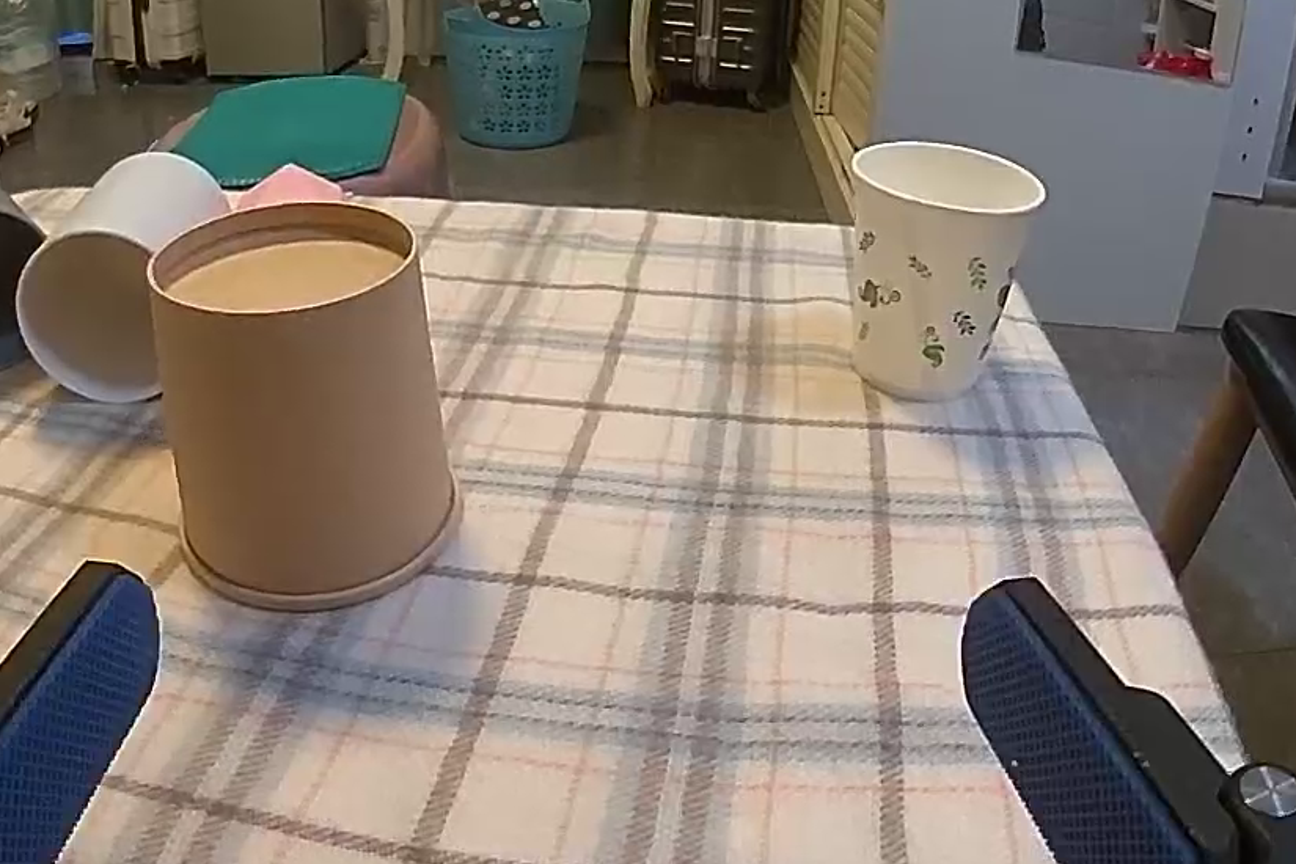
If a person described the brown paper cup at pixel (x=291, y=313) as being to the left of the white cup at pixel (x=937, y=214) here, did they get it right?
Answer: Yes
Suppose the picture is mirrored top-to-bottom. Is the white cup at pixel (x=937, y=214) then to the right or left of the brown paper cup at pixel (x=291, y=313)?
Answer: Right
